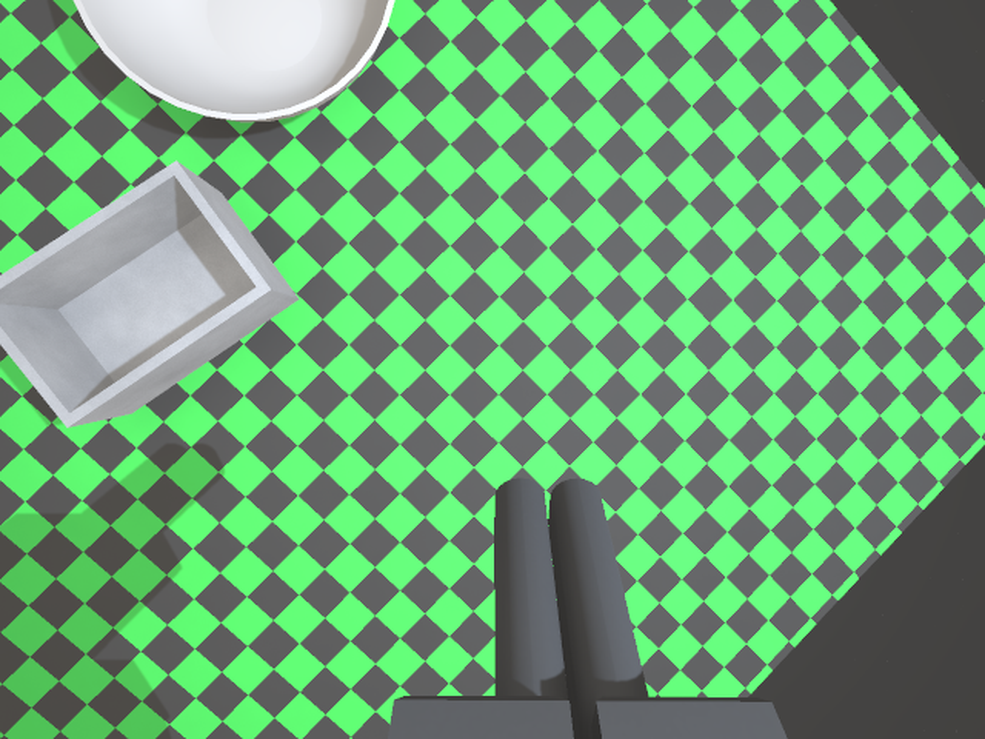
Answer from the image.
Before approaching pixel (x=210, y=527), the arm must first move eighteen centimetres left and seventeen centimetres down.
Distance from the fingertips to the bin at (x=137, y=297): thirty-one centimetres.
Horizontally, pixel (x=954, y=388) is offset from the gripper to the right.
